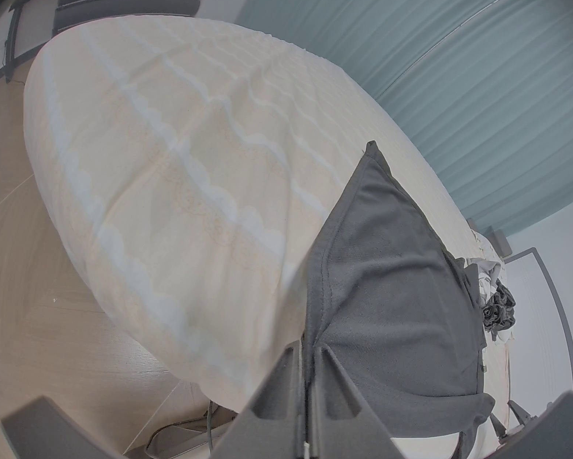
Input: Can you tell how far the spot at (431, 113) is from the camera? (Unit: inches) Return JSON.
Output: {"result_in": 42.9}
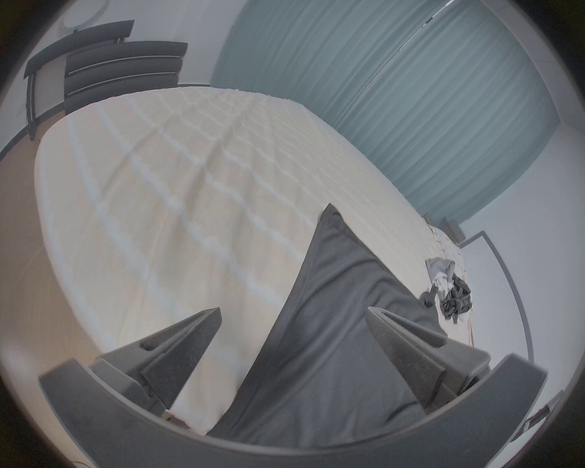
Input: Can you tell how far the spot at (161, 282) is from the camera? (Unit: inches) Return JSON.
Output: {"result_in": 4.7}
